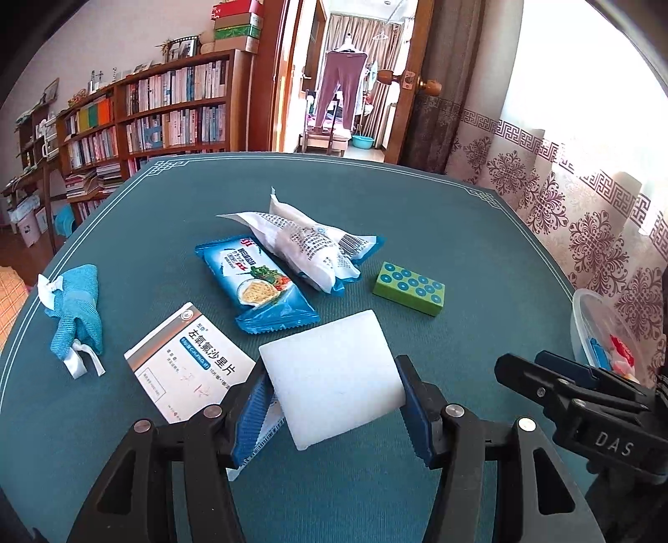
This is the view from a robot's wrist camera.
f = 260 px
Is it more than 9in from the camera to the medicine box located at (188, 359)?
[A] Yes [B] No
Answer:
B
Distance of the white foam block located at (330, 371) relative to the blue cracker packet located at (255, 284)?
[A] 5.9in [B] 8.5in [C] 4.1in
Answer:
C
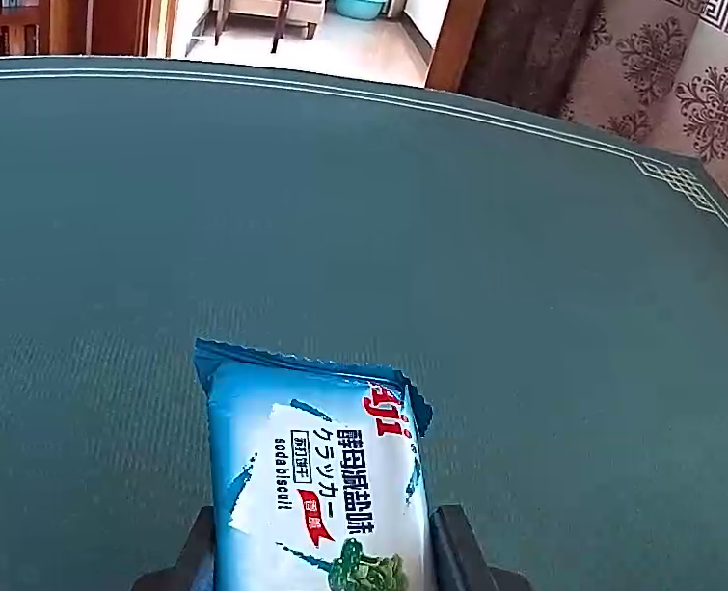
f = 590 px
Is it more than 2in from the camera to point (340, 369)?
[A] No [B] Yes
Answer:
B
Distance of the blue cracker packet located at (324, 558) relative to point (14, 88)?
[A] 24.8in [B] 5.6in [C] 15.1in [D] 9.2in
Answer:
C
